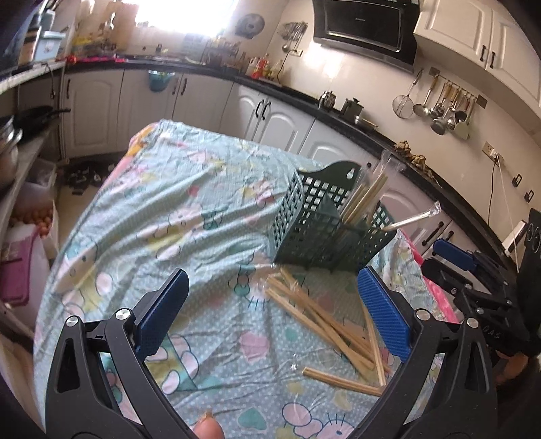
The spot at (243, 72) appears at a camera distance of 163.6 cm.
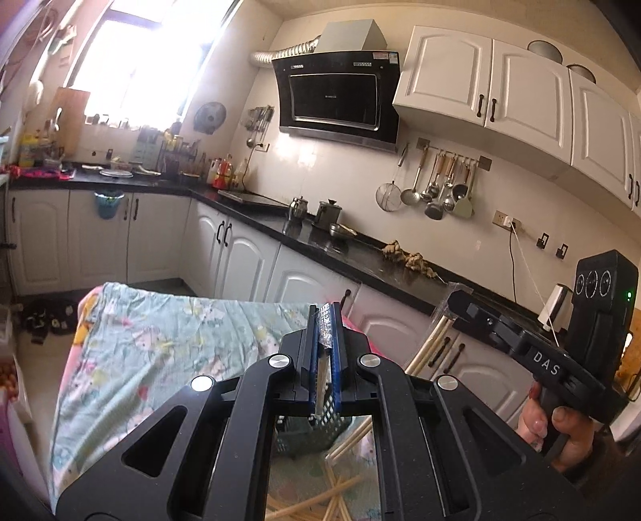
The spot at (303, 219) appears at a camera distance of 152.1 cm.
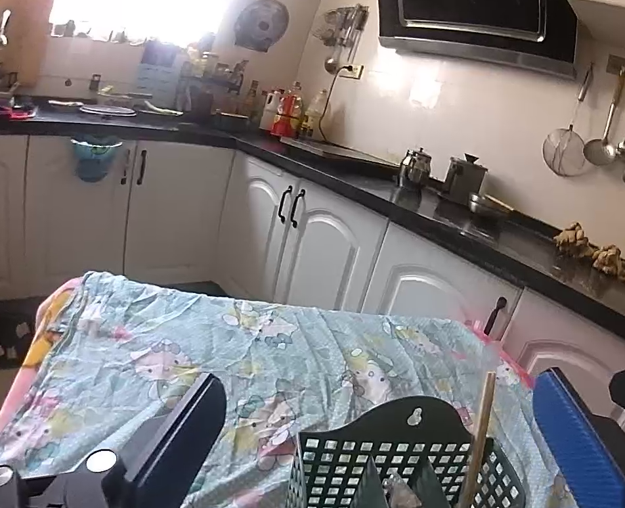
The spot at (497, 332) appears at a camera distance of 79.4 cm.
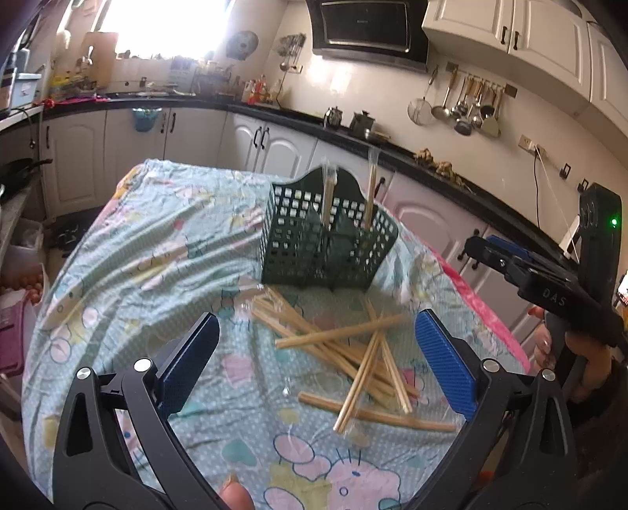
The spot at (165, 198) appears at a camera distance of 42.9 cm.
